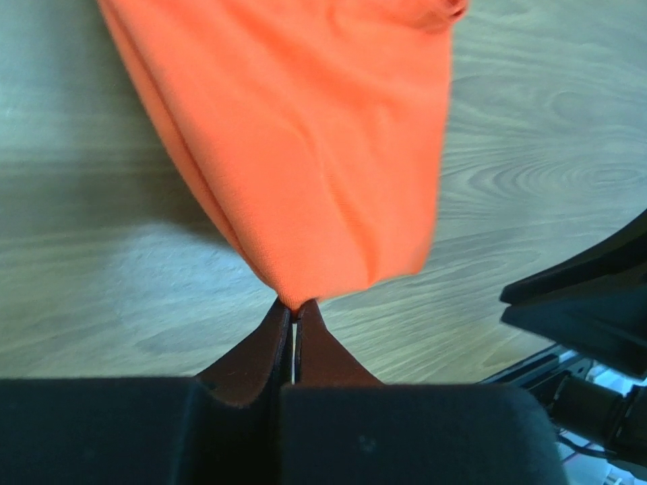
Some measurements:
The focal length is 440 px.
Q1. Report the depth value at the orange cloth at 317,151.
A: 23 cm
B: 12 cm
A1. A

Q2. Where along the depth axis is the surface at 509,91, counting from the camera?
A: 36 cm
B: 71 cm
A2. A

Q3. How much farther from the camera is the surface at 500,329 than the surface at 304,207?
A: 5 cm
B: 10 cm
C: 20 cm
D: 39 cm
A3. C

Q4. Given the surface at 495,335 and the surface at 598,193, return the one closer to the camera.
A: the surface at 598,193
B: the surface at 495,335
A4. B

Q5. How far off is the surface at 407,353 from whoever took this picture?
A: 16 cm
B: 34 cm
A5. B

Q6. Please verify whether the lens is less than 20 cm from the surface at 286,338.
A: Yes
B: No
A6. A

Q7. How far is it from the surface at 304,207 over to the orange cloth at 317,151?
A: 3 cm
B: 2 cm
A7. A

